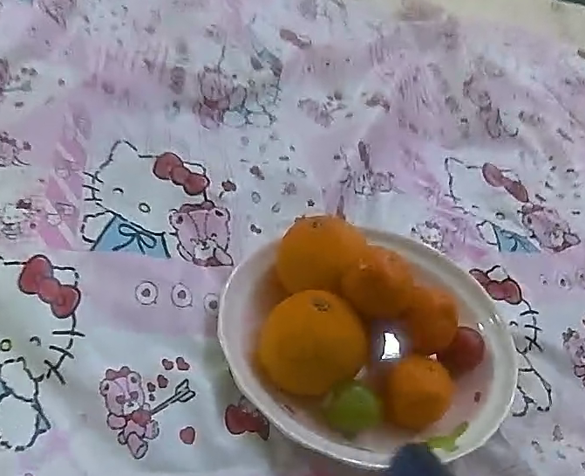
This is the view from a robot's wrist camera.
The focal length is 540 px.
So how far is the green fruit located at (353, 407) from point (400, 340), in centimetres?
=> The distance is about 5.6 centimetres.
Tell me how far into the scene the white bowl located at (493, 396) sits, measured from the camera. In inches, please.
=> Roughly 12.2 inches.
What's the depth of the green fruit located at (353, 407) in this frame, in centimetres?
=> Close to 28.5 centimetres.
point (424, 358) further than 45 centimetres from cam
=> Nope
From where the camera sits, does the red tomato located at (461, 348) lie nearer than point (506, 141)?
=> Yep
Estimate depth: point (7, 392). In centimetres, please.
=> Roughly 24.1 centimetres.
